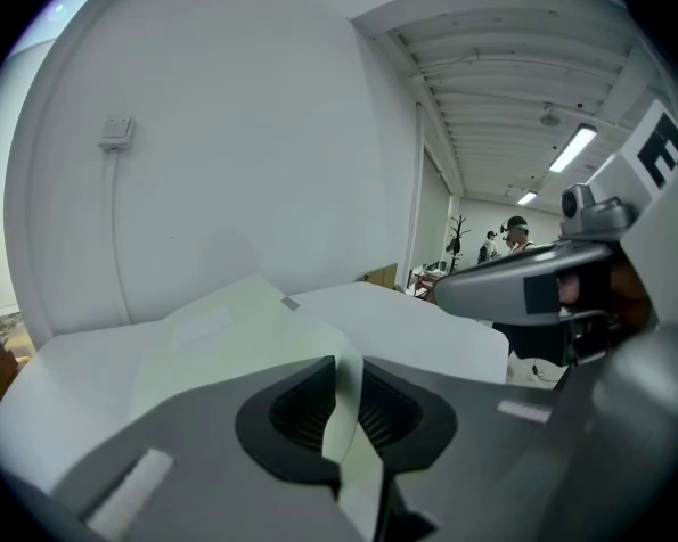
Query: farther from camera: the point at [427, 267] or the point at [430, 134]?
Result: The point at [427, 267] sits farther back.
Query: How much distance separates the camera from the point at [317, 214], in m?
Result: It's roughly 0.70 m from the lens.
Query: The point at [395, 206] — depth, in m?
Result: It's 1.24 m away.
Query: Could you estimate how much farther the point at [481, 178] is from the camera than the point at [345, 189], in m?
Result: Estimated 2.14 m.
